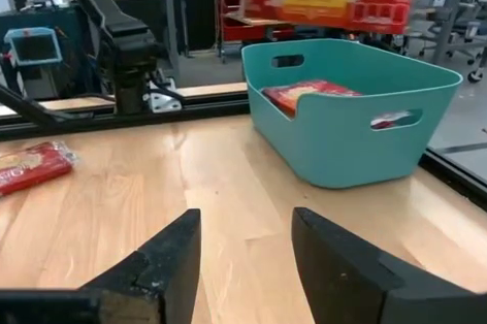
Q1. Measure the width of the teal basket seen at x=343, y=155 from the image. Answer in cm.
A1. 24.2

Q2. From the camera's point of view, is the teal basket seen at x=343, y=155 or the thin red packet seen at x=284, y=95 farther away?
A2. thin red packet

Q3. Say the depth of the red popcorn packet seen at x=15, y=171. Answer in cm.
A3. 42.4

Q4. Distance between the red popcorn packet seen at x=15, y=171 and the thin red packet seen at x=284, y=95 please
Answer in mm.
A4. 369

